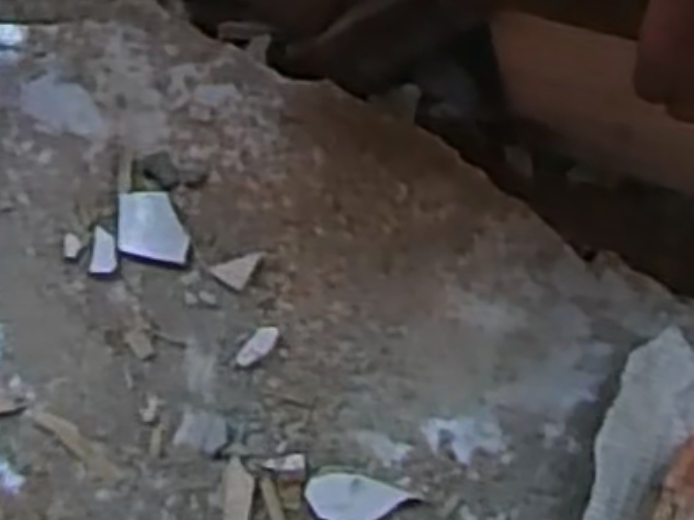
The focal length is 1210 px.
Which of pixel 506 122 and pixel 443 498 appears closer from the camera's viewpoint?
pixel 443 498

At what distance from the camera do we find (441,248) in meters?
0.685

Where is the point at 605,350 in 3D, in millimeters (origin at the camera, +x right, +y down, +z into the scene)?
(143, 50, 674)

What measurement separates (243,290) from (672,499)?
9.77 inches

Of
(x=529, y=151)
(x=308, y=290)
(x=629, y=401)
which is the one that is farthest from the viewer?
(x=529, y=151)

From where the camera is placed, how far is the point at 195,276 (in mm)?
668

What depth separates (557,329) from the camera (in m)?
0.675

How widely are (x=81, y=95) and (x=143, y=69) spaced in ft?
0.130

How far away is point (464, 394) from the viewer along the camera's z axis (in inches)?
26.00

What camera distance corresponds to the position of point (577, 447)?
0.643 m

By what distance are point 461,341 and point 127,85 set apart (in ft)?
0.813

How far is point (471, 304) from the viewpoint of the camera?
676mm

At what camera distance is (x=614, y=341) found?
0.672m

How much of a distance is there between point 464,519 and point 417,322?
0.358 ft

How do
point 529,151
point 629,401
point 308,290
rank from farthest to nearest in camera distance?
1. point 529,151
2. point 308,290
3. point 629,401

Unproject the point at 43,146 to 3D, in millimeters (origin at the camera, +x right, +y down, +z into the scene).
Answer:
(-176, -66, 697)

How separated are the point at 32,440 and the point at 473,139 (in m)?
0.320

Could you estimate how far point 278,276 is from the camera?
0.673 metres

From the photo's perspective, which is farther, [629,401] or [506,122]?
[506,122]

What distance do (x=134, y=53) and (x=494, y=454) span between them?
315 millimetres

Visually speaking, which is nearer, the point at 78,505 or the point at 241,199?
the point at 78,505

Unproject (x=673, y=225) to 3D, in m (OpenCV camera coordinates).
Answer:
(0.200, -0.021, 0.743)

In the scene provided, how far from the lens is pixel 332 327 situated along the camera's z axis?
66.6 cm
